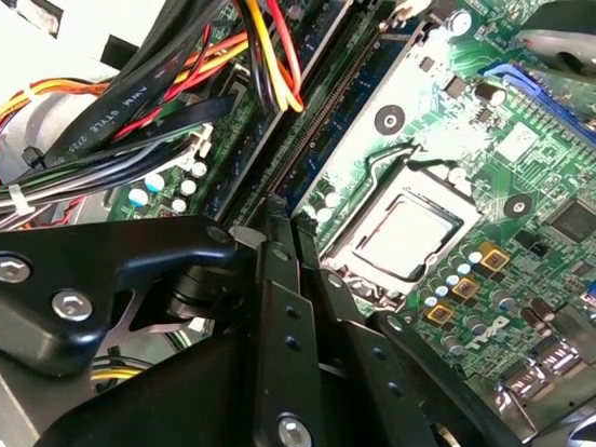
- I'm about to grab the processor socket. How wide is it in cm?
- about 5.5 cm
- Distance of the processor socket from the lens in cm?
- about 18.4 cm
